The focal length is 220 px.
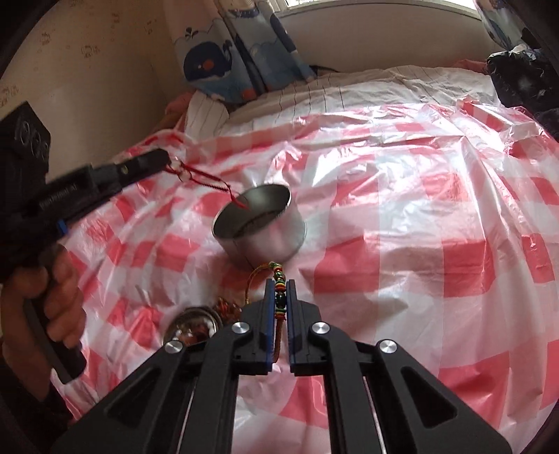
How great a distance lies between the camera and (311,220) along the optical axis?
251mm

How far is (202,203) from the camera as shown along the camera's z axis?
1.102 feet

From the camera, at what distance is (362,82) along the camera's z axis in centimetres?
59.1

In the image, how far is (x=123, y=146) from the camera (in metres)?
0.78

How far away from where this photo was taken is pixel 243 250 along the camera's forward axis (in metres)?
0.21

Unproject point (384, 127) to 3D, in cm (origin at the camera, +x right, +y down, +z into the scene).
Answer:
(20.5, -21.1, 35.1)

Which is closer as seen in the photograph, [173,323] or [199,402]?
[199,402]

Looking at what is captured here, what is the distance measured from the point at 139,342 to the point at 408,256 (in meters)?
0.29

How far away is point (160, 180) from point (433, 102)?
0.80m

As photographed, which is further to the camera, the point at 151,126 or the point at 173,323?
the point at 151,126

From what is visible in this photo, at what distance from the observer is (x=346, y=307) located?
0.15 m

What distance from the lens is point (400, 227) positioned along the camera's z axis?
176 mm

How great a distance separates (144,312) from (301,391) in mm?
214

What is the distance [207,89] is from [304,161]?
70.0 centimetres

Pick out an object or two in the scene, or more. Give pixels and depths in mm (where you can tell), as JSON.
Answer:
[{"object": "red cord", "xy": [203, 178]}, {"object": "round metal tin", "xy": [260, 224]}, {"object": "beaded bracelet", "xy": [278, 270]}, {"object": "red-checked plastic sheet", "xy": [419, 210], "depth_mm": 183}, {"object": "dish", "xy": [194, 325], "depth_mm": 180}]

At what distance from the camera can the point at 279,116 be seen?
634 millimetres

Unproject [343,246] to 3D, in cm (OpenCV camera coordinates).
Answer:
(5.9, 1.1, 19.3)

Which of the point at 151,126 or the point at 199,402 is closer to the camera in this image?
the point at 199,402
